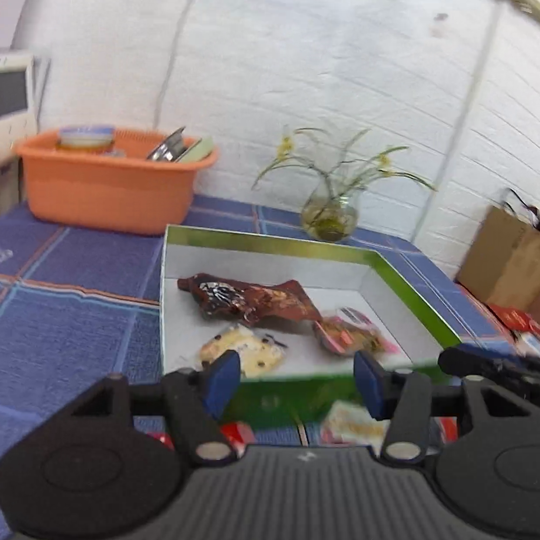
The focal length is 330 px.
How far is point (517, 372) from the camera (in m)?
0.15
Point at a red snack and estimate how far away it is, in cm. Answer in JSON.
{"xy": [245, 301], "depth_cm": 33.0}
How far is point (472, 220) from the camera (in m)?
0.84
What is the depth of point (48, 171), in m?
0.31
